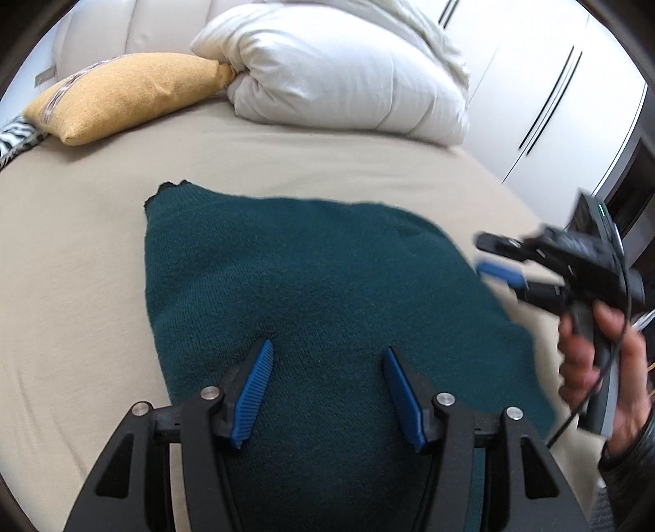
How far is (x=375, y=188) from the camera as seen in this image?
0.285 m

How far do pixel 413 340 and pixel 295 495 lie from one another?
10.1 centimetres

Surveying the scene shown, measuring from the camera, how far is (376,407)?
0.323ft

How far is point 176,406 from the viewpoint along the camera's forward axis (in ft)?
0.218

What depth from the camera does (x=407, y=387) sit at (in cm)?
8.2

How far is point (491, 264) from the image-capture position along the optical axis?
8.91 inches

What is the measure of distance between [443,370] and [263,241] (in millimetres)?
128

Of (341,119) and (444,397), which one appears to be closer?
(444,397)

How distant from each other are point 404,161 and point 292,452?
439 mm

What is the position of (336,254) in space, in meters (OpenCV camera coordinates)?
(0.005, -0.017, 0.146)

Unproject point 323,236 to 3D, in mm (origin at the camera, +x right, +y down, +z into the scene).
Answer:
(-3, -28, 151)

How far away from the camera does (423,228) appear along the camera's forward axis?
201 mm

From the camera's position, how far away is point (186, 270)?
0.119 meters

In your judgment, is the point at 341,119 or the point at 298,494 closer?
the point at 298,494

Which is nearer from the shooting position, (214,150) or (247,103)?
(214,150)

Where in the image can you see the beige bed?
(82,287)

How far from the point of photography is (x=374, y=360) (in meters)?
0.114

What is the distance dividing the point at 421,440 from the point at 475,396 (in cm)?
9.8
